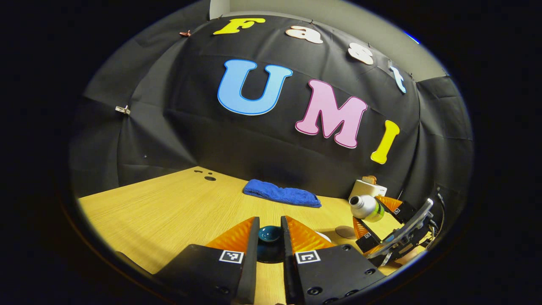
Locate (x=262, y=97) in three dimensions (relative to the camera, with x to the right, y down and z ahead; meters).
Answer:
(-0.055, -0.319, 0.606)

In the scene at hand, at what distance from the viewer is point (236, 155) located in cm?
68.6

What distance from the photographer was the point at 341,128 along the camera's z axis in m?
0.670

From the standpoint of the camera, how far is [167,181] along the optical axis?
15.04 inches

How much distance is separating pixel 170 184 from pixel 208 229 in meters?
0.267

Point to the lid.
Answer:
(270,234)

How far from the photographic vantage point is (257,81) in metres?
0.586

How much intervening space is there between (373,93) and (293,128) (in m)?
0.646

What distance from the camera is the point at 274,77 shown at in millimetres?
586

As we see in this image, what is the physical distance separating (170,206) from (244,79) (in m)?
0.674

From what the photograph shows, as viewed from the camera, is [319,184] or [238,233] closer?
[238,233]

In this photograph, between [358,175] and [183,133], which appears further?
[358,175]

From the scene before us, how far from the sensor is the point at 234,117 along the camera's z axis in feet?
2.056

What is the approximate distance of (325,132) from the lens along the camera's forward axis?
67.0 centimetres

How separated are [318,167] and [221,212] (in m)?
0.557

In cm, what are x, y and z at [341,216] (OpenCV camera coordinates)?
(28.6, 29.4, 48.0)

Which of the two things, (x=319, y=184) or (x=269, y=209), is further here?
(x=319, y=184)

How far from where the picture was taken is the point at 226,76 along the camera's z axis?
1.810 ft
